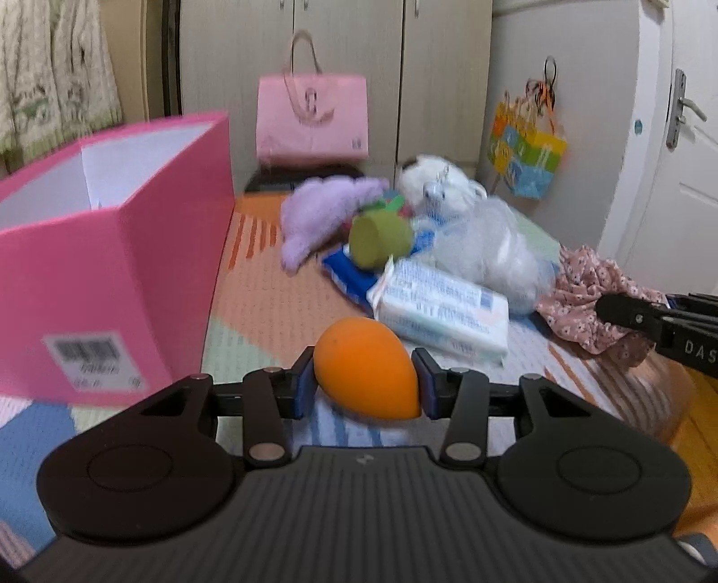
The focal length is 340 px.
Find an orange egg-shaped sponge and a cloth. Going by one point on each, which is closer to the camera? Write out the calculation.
Orange egg-shaped sponge: pixel (362, 365), depth: about 12.5 cm
Cloth: pixel (587, 276), depth: about 19.1 cm
Compare the depths: 12.5 < 19.1
Closer: orange egg-shaped sponge
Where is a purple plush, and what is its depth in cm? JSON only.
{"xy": [320, 205], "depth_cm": 26.2}
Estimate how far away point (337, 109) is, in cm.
85.3
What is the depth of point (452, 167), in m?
0.298
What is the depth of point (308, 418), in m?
0.151
